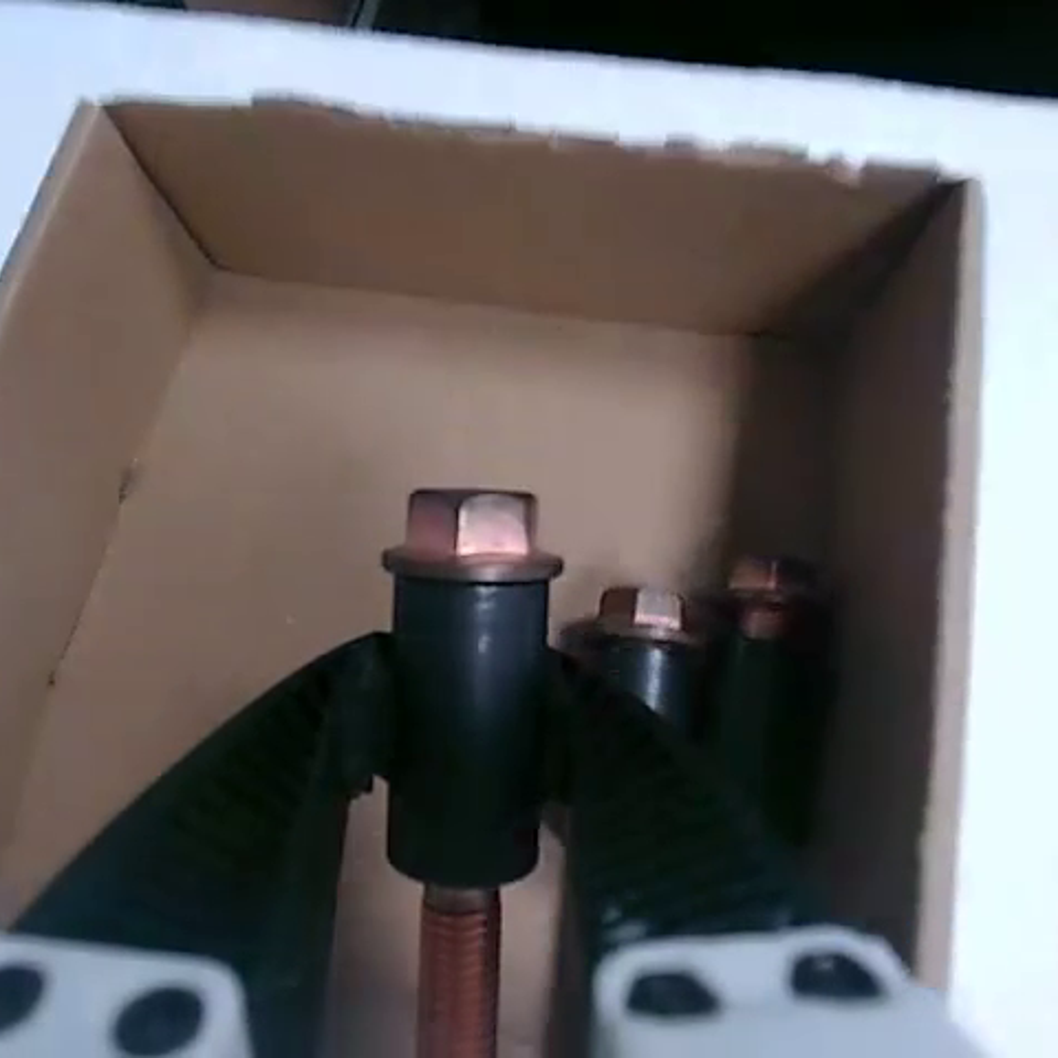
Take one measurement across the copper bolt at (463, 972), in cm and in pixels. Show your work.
Actual size ~ 1.0 cm
Endpoints: (419, 971), (496, 974)
Size in the image = sqrt((496 - 419)**2 + (974 - 971)**2) = 77 px
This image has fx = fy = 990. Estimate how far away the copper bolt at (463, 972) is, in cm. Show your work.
Depth = focal length * actual size / size in the image = 990 * 1.0 / 77 = 12.9 cm
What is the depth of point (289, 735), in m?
0.112
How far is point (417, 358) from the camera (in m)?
0.211
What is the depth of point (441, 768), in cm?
12.5
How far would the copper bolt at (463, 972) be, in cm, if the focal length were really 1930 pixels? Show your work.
Depth = focal length * actual size / size in the image = 1930 * 1.0 / 77 = 25.1 cm
